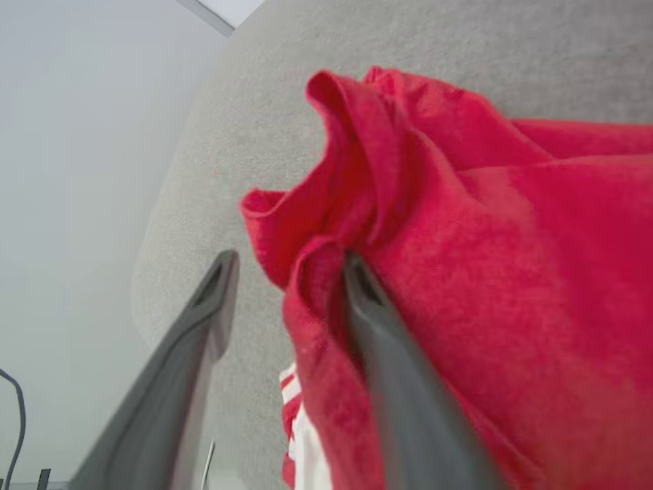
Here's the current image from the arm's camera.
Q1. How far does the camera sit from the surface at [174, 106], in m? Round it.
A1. 0.64

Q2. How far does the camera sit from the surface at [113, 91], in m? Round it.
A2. 0.56

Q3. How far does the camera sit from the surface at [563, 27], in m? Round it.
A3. 0.13

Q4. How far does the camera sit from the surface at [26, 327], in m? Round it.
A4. 0.57

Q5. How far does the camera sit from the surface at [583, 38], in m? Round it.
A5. 0.12

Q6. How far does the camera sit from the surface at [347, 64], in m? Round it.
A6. 0.22

